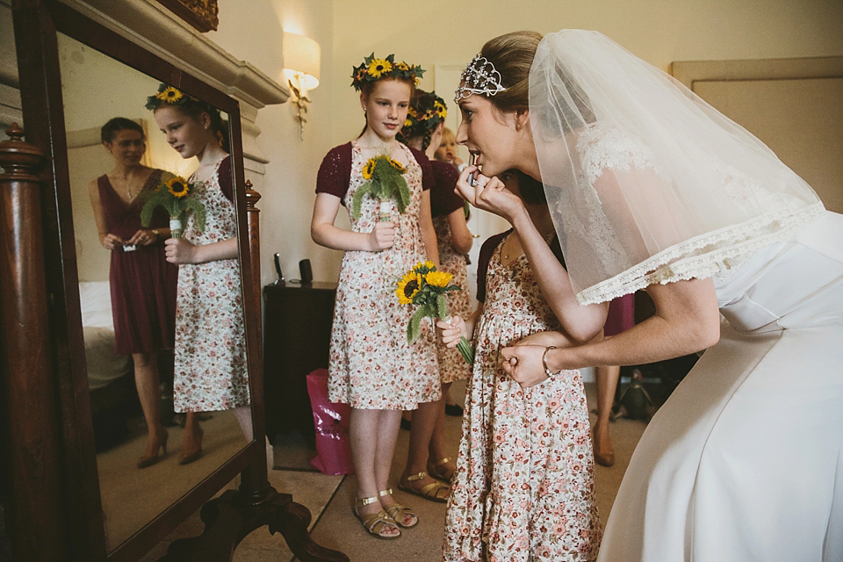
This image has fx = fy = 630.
Length of the pink gift bag (longest side) (m)? A rough figure will do. Answer: It comes to about 0.4 m.
Would you say the sunflower bouquet seen at (x=429, y=300) is wider than 0.1 m? Yes or no? Answer: yes
The sunflower bouquet seen at (x=429, y=300) — real length (m)? A rough figure will do. Answer: 0.3 m or so.
How far does the silver hair comb seen at (x=479, y=79) sit from the pink gift bag seen at (x=329, y=428) (m)? A rough figure will do. Answer: Roughly 1.6 m in a straight line.
How far away from the viewer does the silver hair comb sit (m)? A rough figure will do. Answer: Roughly 1.3 m from the viewpoint.
Quick one: depth of the pink gift bag (m)? A rough figure will do. Answer: It's 2.5 m away.
